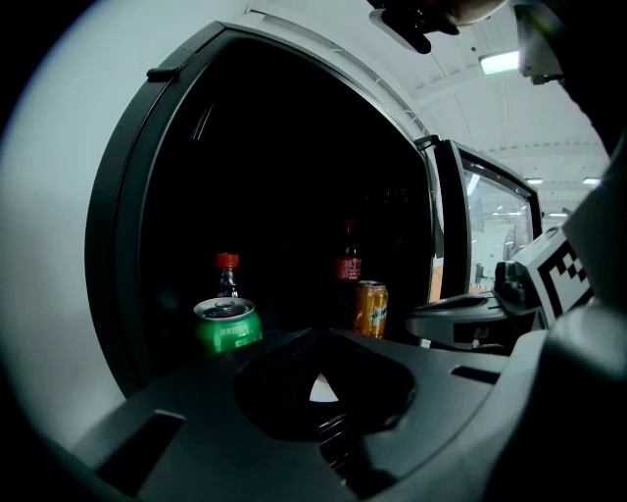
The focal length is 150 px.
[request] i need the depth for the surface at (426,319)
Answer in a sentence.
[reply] The camera is 116 millimetres from the surface at (426,319).
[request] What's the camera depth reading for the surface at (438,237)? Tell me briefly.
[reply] Roughly 224 millimetres from the viewpoint.
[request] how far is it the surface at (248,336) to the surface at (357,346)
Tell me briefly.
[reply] Straight line: 81 millimetres.
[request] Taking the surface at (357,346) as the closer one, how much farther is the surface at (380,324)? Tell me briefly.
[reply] About 152 millimetres further away.
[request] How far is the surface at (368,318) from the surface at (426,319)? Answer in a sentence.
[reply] It's about 121 millimetres.
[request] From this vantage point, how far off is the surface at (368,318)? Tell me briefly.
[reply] 226 millimetres, roughly.
